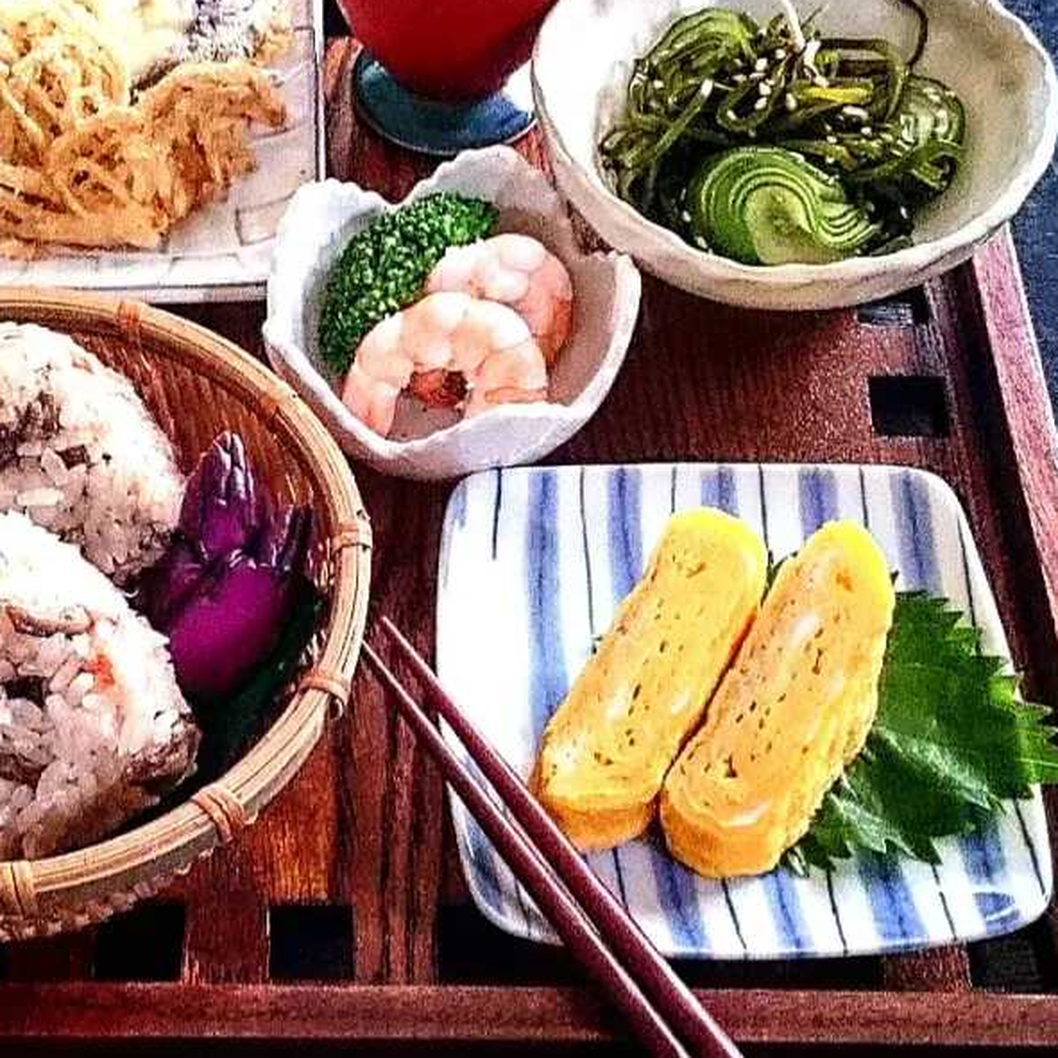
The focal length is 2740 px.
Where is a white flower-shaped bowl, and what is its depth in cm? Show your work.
Position in the image: (844, 8)
Edges: (536, 51), (1055, 122)
Size in pixels = √((1055 − 536)² + (122 − 51)²) = 524 px
Physical size ≈ 12.8 cm
Depth = focal length × physical size / size in pixels = 2740 × 12.8 / 524 = 66.9 cm
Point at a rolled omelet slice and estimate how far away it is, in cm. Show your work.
Position in the image: (786, 709)
Edges: (704, 874), (869, 537)
Size in pixels = √((869 − 704)² + (874 − 537)²) = 375 px
Physical size ≈ 7.7 cm
Depth = focal length × physical size / size in pixels = 2740 × 7.7 / 375 = 56.3 cm
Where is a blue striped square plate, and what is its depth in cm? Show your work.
Position in the image: (575, 593)
Edges: (462, 486), (1010, 931)
Size in pixels = √((1010 − 462)² + (931 − 486)²) = 706 px
Physical size ≈ 15.3 cm
Depth = focal length × physical size / size in pixels = 2740 × 15.3 / 706 = 59.4 cm
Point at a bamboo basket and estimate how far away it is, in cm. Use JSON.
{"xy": [160, 842], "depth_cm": 51.8}
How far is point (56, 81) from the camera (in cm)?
69.2
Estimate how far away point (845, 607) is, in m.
0.572
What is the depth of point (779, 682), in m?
0.566
